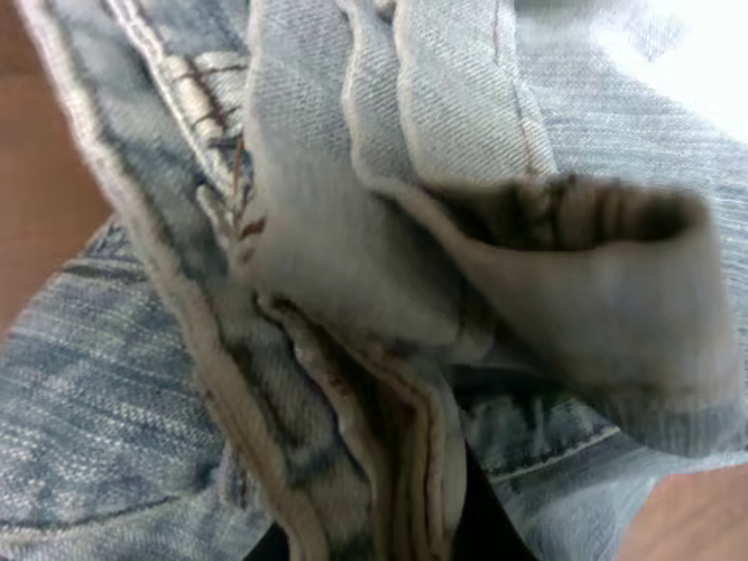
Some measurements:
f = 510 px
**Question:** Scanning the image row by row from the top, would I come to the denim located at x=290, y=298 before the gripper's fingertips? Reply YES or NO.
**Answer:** YES

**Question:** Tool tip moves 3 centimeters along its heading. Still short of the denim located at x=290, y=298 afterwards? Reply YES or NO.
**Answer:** NO

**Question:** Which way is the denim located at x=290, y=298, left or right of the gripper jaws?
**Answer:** left

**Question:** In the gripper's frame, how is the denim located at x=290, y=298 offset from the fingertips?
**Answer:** 1.9 centimeters left; 2.8 centimeters up; 1.3 centimeters forward

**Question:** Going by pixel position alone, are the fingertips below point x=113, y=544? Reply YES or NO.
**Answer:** NO

